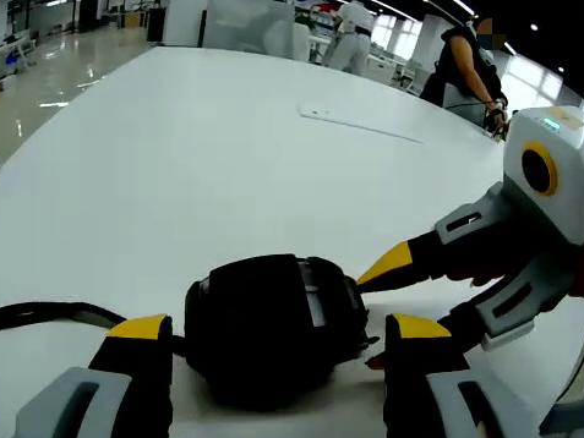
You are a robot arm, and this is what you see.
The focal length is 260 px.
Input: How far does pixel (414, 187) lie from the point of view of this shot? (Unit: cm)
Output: The depth is 36.3 centimeters.
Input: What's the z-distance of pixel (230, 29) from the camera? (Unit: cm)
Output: Its depth is about 86.5 centimeters.
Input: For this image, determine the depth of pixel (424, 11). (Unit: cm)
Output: Around 417.2 centimeters.
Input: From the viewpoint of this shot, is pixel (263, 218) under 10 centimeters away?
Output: nope
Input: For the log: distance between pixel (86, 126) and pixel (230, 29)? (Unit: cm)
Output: roughly 89.5 centimeters
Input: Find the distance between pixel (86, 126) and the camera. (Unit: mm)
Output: I'd say 274 millimeters.
